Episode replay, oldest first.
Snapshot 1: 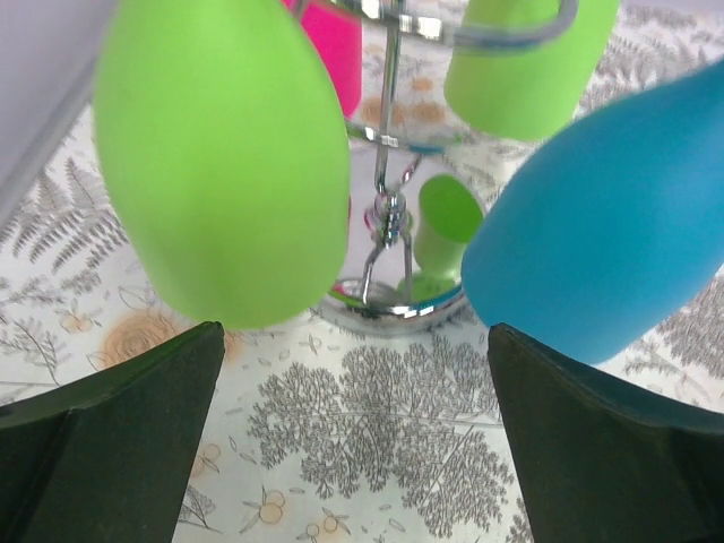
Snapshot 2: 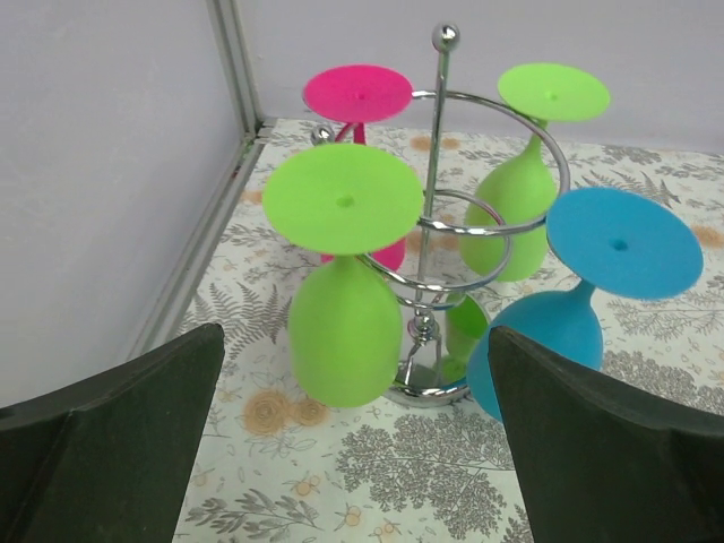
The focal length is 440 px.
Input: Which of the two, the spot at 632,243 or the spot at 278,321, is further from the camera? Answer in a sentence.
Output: The more distant is the spot at 278,321.
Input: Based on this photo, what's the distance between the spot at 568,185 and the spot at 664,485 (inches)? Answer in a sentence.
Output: That's roughly 9 inches.
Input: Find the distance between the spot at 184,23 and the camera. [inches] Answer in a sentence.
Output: It's about 21 inches away.
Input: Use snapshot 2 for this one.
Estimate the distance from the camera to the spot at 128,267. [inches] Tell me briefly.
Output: Close to 19 inches.
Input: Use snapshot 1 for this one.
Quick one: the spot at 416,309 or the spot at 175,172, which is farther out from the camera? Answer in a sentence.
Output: The farther one is the spot at 416,309.
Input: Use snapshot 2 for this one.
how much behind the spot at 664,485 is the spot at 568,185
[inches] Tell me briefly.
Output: Roughly 7 inches farther from the camera.
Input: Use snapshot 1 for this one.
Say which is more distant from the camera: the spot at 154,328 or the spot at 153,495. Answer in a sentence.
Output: It would be the spot at 154,328.
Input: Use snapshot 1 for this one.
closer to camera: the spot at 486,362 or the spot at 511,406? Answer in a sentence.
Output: I'd say the spot at 511,406.
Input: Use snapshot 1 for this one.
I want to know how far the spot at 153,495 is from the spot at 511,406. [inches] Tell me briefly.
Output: Around 4 inches, point to point.
